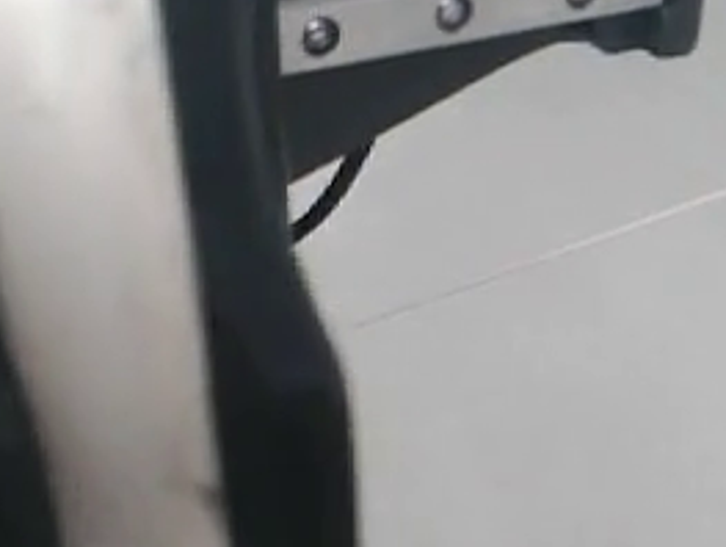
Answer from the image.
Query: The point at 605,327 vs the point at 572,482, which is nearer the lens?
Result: point at 572,482
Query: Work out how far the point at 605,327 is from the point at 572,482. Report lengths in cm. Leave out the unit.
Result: 12.4
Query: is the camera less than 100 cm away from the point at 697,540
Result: yes
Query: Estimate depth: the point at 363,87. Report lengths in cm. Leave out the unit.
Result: 16.4
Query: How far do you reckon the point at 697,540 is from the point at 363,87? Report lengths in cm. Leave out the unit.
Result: 38.2
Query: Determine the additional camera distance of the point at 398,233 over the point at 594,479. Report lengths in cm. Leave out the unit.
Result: 29.4
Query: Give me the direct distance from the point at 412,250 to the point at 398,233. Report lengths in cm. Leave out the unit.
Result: 3.1
